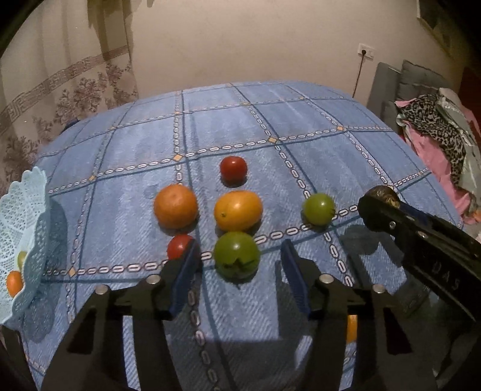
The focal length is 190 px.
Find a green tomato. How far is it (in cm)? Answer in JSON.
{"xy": [237, 255], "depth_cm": 11.6}
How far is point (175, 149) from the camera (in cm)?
22.9
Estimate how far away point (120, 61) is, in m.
0.619
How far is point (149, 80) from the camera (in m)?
0.803
